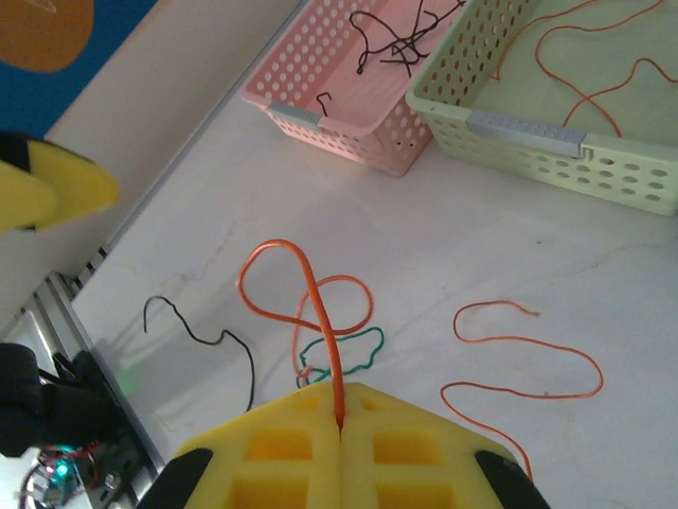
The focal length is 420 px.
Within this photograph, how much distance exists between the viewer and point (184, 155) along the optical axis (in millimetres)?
638

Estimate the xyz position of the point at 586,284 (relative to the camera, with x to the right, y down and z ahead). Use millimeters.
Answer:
(177, 21, 294)

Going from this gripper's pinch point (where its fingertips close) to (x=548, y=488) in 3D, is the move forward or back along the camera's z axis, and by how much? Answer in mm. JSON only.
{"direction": "forward", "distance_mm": 160}

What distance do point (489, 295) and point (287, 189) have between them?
26.4 centimetres

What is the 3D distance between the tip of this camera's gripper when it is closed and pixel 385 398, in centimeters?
1.5

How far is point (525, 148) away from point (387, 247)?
0.143m

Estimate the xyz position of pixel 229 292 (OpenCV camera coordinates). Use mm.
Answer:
(-118, 41, 458)

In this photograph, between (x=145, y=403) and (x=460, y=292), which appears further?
(x=145, y=403)

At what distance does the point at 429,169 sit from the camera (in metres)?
0.403

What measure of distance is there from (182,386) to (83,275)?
0.342 metres

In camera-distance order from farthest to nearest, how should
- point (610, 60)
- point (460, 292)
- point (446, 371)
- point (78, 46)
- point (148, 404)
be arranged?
point (78, 46)
point (148, 404)
point (610, 60)
point (460, 292)
point (446, 371)

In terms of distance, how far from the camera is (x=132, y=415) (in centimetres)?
44.5

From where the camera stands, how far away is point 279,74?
19.24 inches

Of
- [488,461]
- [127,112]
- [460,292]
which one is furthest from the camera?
[127,112]

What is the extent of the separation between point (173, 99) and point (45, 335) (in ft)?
1.347

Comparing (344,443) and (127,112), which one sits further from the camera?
(127,112)

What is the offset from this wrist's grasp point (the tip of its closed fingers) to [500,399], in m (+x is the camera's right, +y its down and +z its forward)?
(0.112, 0.067, 0.194)

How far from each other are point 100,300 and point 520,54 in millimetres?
591

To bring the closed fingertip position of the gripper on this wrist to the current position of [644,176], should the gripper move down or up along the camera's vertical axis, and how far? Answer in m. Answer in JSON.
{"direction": "up", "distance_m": 0.082}

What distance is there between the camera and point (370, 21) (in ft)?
1.794

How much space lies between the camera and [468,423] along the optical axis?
29.1 cm

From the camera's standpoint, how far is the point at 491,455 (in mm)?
63

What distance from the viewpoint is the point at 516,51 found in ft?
1.343

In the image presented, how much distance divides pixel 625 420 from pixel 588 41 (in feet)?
1.067

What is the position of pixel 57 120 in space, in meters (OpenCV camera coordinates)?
(-0.397, -0.191, 0.586)

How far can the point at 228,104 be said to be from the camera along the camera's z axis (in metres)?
0.635

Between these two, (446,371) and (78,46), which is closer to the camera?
(446,371)
